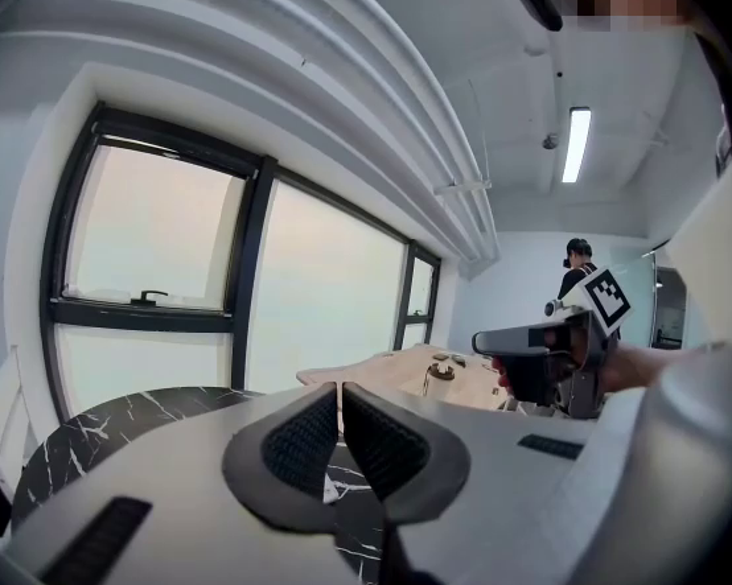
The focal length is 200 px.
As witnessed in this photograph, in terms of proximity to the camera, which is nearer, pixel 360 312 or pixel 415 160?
pixel 415 160

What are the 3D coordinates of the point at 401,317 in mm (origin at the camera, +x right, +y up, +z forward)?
(375, -268, 2124)

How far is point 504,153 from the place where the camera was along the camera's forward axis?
85.37 inches

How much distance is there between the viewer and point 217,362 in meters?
0.84

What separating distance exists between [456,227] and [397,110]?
65.45 inches

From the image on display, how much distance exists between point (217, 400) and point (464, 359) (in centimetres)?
149.6

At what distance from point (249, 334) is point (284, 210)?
0.76 meters

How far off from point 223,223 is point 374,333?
1515mm

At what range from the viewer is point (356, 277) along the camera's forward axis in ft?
5.27

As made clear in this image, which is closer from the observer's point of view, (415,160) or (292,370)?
(415,160)

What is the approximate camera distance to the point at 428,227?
6.019 feet

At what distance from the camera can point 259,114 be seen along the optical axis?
56.1 cm

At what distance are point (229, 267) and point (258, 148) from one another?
0.63 metres

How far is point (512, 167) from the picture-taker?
7.838ft

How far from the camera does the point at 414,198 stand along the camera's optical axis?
61.38 inches

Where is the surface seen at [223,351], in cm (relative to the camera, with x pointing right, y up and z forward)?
(-72.4, -31.7, 85.8)

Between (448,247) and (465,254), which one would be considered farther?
(465,254)

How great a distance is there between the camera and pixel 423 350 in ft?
5.16

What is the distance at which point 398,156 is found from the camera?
1.13 m

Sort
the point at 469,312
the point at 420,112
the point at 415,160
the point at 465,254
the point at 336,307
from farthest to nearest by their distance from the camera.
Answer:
the point at 469,312, the point at 465,254, the point at 336,307, the point at 415,160, the point at 420,112

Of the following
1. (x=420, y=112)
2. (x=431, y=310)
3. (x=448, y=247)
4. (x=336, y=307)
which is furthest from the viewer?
(x=431, y=310)

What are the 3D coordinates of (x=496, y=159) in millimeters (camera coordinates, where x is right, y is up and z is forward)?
(1932, 1888, 2331)

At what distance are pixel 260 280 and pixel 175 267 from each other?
1.473 feet
